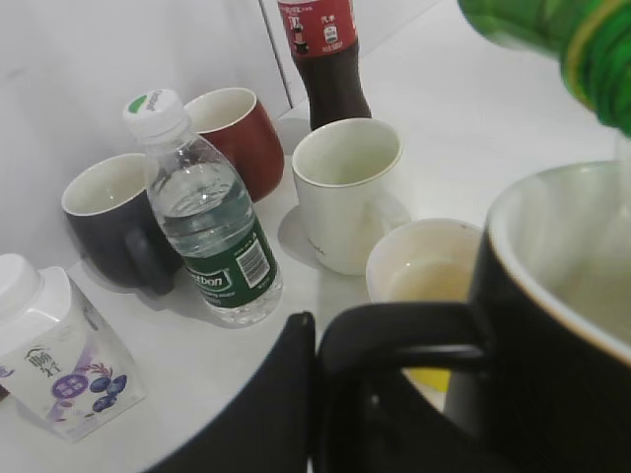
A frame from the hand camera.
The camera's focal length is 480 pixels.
Distance (the spot at pixel (416, 217), the white carton at pixel (49, 349)):
10.4 inches
depth to the spot at pixel (267, 220):
17.2 inches
small dark mug in frame:
yes
the spot at pixel (300, 38) camera depth:
15.7 inches
depth to the dark red mug:
16.6 inches
